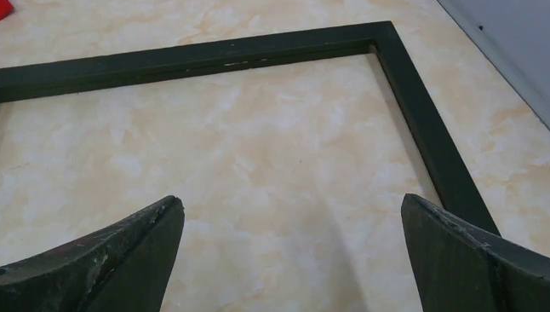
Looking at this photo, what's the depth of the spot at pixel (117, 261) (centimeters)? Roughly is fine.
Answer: That's 10 cm.
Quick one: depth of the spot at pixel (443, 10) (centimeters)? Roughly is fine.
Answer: 34 cm, roughly.
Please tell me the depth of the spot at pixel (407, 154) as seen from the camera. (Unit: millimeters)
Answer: Looks like 251 mm.
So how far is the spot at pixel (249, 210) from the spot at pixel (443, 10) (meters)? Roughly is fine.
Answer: Approximately 0.27 m.
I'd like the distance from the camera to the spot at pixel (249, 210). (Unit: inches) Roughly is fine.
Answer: Maybe 9 in.
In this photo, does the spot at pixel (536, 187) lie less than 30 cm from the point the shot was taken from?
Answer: yes
